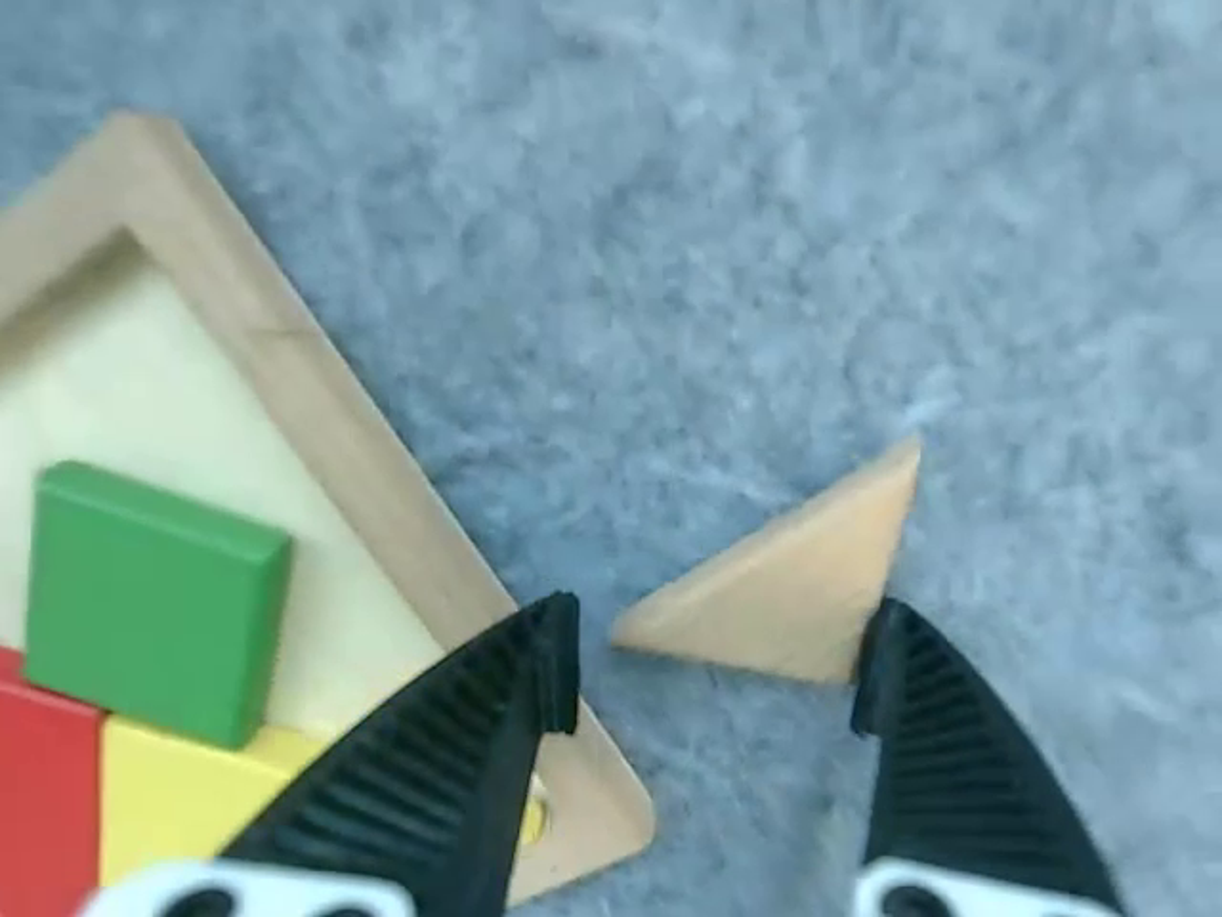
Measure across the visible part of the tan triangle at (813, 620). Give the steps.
Physical size ≈ 2.4 cm
Opposite edges: (758, 531), (850, 681)
Apparent size = sqrt((850 - 758)^2 + (681 - 531)^2) = 176 px
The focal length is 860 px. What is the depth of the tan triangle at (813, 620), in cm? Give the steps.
Distance = focal length * physical size / apparent size = 860 * 2.4 / 176 = 11.7 cm
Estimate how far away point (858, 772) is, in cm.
13.0
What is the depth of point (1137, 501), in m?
0.113
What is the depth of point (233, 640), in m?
0.124
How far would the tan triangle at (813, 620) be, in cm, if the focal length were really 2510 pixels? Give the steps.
Distance = focal length * physical size / apparent size = 2510 * 2.4 / 176 = 34.2 cm
